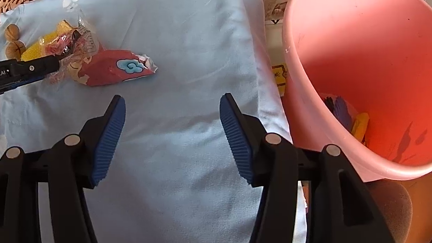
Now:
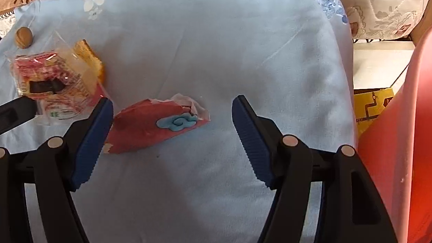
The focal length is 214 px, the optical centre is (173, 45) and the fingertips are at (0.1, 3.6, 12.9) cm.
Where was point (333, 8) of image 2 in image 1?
out of view
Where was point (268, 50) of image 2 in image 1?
[192, 10]
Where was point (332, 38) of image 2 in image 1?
out of view
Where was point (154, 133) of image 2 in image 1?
[115, 72]
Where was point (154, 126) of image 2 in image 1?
[115, 66]
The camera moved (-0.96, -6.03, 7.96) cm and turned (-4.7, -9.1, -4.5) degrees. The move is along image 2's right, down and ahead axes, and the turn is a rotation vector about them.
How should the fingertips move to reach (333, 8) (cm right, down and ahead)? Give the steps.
Match in image 1: out of view, so can't triangulate
Depth: about 15.3 cm
Right of the camera: about 14.7 cm
Down from the camera: about -3.4 cm
From the fingertips = (right, down, depth) - fingertips = (14.7, -3.4, 15.3) - (0.1, 3.6, 12.9) = (14.6, -7.0, 2.4) cm
Between the fingers? no
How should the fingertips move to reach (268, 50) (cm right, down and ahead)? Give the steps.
Match in image 1: (192, 10)
Lens distortion: small
Without the rotation = (192, 10) rotated by (4.7, 9.1, 4.5) degrees = (231, -7)
Disparity in y = -7 - 50 = -57 px
Pixels from centre = -7 - 45 = -52 px
Depth = (focal length * move down - pixels from centre * move ahead) / disparity = (214 * (-6.03) - (-52) * 7.96) / (-57) = (-1290.42 - (-413.92)) / (-57) = -876.5 / (-57) = 15.4 cm
Right of the camera: about 7.3 cm
Down from the camera: about 0.3 cm
From the fingertips = (right, down, depth) - fingertips = (7.3, 0.3, 15.4) - (0.1, 3.6, 12.9) = (7.2, -3.3, 2.5) cm
Between the fingers? no
